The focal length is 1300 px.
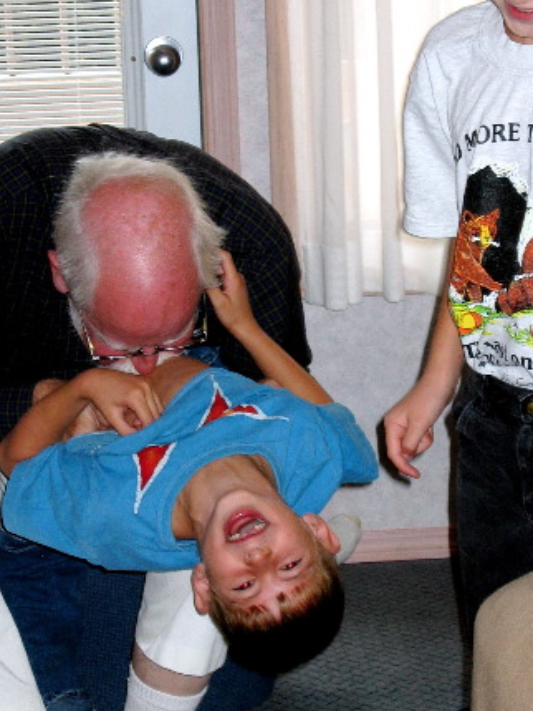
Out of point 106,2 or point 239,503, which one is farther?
point 106,2

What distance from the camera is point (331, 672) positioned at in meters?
2.35

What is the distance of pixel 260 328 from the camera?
1.93 metres

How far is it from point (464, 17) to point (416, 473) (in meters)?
0.56

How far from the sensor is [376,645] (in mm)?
2453

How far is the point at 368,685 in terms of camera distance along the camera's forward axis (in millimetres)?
2300

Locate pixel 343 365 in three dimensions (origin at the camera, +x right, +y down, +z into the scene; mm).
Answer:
(168, 22, 2849)

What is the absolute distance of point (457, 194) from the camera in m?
1.61

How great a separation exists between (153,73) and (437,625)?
4.18ft

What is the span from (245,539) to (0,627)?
36cm

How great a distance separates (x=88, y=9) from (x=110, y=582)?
136 centimetres

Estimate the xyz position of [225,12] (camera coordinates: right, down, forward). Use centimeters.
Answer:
(-8, -71, 268)

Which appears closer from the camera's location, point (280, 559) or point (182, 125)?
point (280, 559)

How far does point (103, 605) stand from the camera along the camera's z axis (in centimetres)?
191

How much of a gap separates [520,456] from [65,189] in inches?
30.9

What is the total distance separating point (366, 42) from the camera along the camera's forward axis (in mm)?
2605

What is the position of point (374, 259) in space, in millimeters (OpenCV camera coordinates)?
(230, -203, 2753)

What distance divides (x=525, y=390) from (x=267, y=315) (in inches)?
22.0

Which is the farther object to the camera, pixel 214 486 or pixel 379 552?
pixel 379 552

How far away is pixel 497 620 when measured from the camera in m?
1.26

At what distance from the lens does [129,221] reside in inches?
68.9
